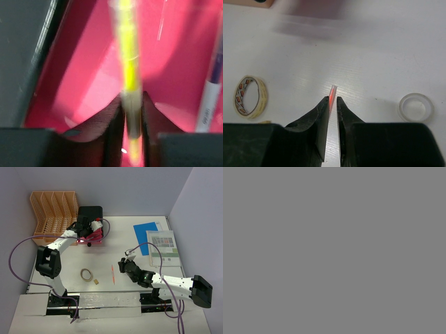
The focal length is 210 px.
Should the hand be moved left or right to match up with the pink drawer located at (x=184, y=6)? right
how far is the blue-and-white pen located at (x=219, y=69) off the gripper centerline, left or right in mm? 54mm to the right
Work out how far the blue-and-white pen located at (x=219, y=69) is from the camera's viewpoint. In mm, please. about 127mm
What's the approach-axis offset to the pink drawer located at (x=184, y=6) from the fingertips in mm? about 26mm
